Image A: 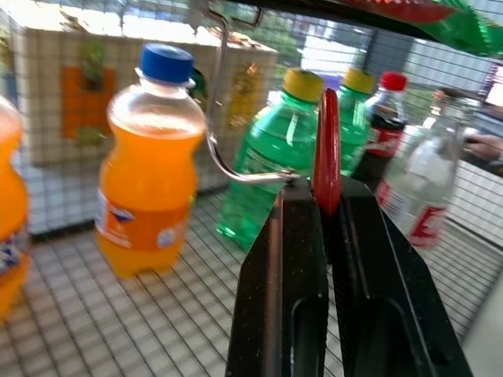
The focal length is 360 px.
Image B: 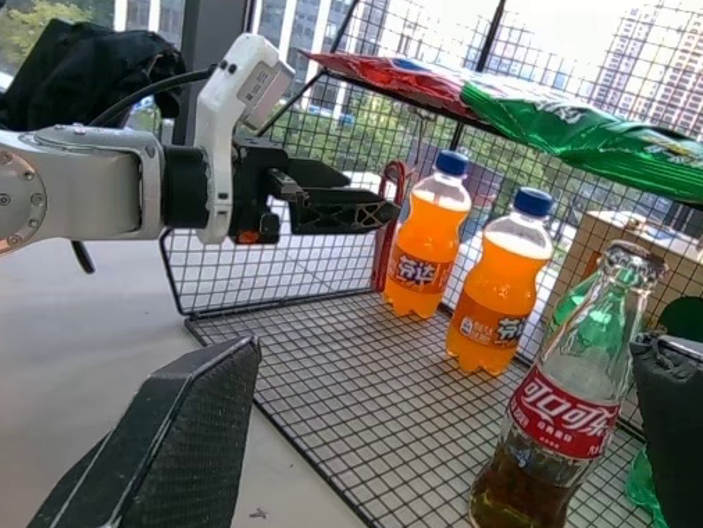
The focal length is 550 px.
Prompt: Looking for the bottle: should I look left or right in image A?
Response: Left.

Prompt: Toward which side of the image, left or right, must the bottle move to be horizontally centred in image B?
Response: Left.

